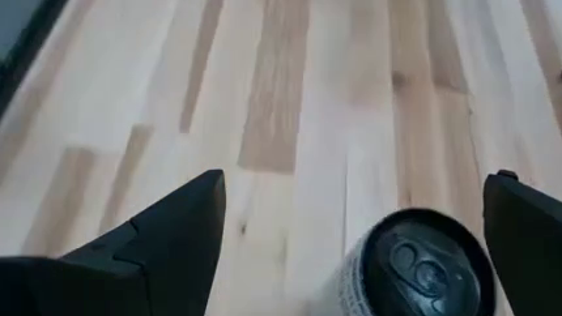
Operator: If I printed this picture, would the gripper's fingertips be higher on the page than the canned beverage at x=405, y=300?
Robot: yes
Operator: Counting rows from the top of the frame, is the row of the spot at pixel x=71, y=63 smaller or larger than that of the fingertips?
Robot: smaller
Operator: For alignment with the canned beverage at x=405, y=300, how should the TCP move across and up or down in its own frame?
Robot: right by 0.022 metres and down by 0.062 metres
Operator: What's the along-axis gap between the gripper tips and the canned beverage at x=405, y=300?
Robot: 0.027 metres
